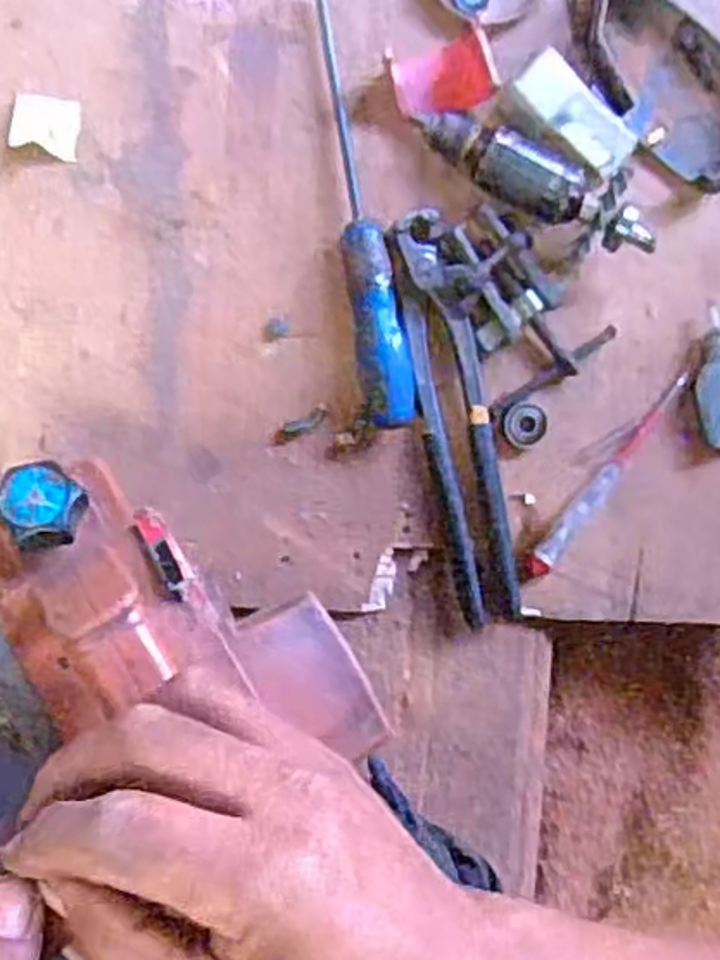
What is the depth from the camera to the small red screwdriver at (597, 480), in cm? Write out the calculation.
Edges: (689, 375), (523, 581)
Physical span across the line of sight: about 14.9 cm
Span in the image = sqrt((689 - 523)^2 + (581 - 375)^2) = 265 px
Focal length: about 1010 px
Distance from the camera = focal length * physical span / span in the image = 1010 * 14.9 / 265 = 56.8 cm
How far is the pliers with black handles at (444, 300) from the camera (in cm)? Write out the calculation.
Edges: (410, 217), (521, 618)
Physical span across the line of sight: about 22.6 cm
Span in the image = sqrt((521 - 410)^2 + (618 - 217)^2) = 416 px
Distance from the camera = focal length * physical span / span in the image = 1010 * 22.6 / 416 = 54.9 cm
